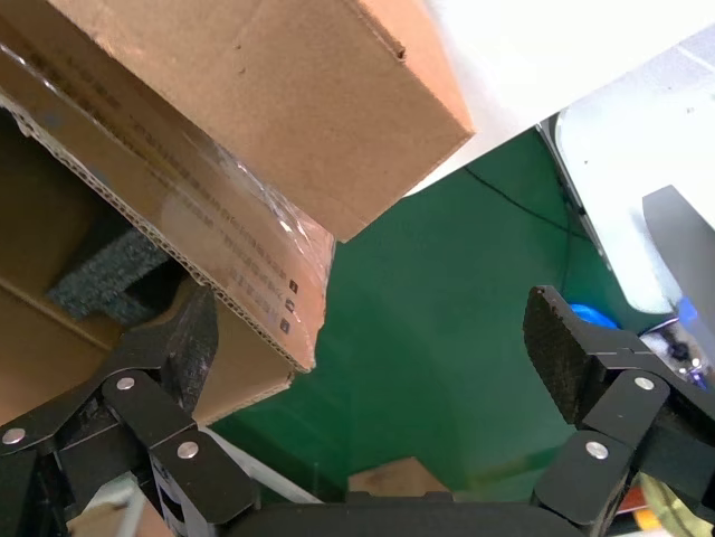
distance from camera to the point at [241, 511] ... 2.9 inches
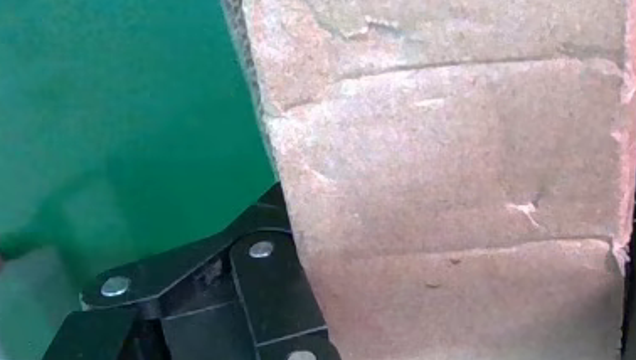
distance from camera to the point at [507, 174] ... 4.3 inches
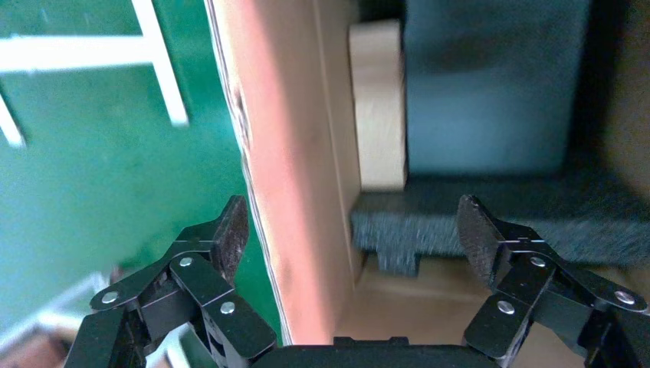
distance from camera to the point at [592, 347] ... 3.7 inches
